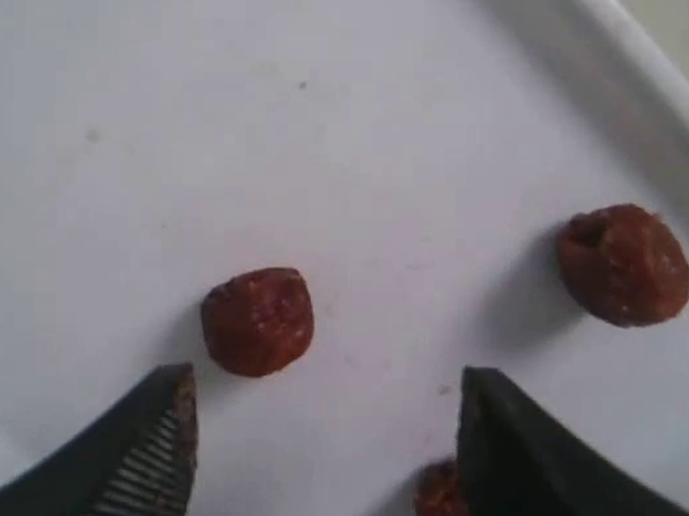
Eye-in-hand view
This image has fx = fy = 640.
Which is closest to the camera between the spot at (x=656, y=433) and the spot at (x=274, y=365)?
the spot at (x=274, y=365)
Less than 20 centimetres between the lens and the spot at (x=667, y=154)? (Y/N)
Y
What distance separates the spot at (x=340, y=269) from the camera? Round it. Say it as you would aloud.
sixteen centimetres
In the actual world, the spot at (x=68, y=116) is how far from the spot at (x=46, y=188)? Round it. Say it as you would aloud.
two centimetres
